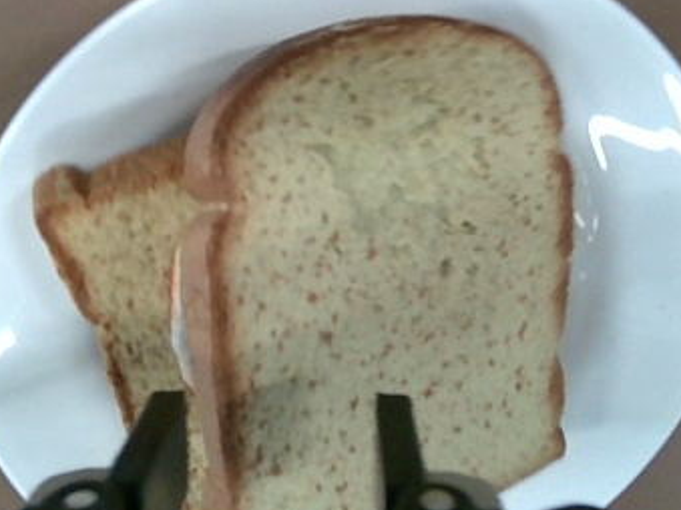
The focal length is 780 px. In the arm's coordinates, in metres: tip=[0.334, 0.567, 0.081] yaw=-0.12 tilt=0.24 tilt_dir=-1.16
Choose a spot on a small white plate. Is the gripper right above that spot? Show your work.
Small white plate: pixel (653, 256)
Where the gripper would land: (279, 395)
Gap right in the image ≈ 0.120 m
Gap up in the image ≈ 0.002 m
Image right, in the arm's axes = (cos(yaw), sin(yaw)) = (cos(-0.12), sin(-0.12)) = (0.993, -0.120)
Image up, in the arm's axes = (-sin(yaw), cos(yaw)) = (0.120, 0.993)
Move = gap right × image right + gap up × image up = 0.120 × (0.993, -0.120) + 0.002 × (0.120, 0.993) = (0.119, -0.012) m
Goal = tip + move = (0.334, 0.567) + (0.119, -0.012) = (0.453, 0.555) m
Distance to move = √(0.119² + (-0.012)²) = 0.120 m
Lined up (within 0.02 m)? 0.120 ≥ 0.02, so no
